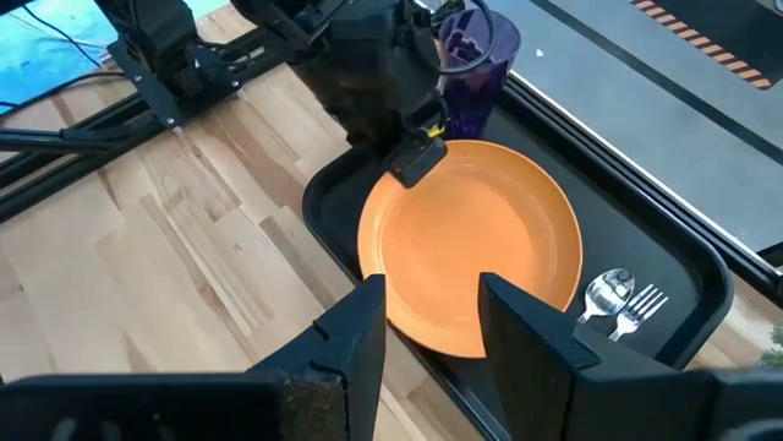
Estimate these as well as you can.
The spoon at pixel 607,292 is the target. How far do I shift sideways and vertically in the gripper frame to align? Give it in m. 0.239 metres to the right; 0.187 metres down
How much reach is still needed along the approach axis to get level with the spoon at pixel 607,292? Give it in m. Approximately 0.316 metres
